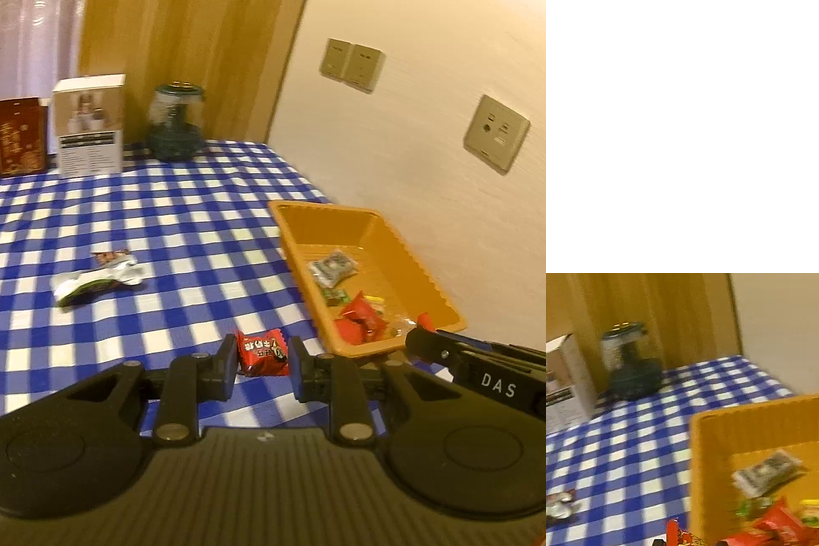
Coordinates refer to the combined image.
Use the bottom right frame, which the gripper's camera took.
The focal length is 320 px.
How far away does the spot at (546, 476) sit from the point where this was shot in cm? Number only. 54.8
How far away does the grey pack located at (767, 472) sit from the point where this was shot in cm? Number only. 38.1
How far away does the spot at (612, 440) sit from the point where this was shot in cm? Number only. 59.9
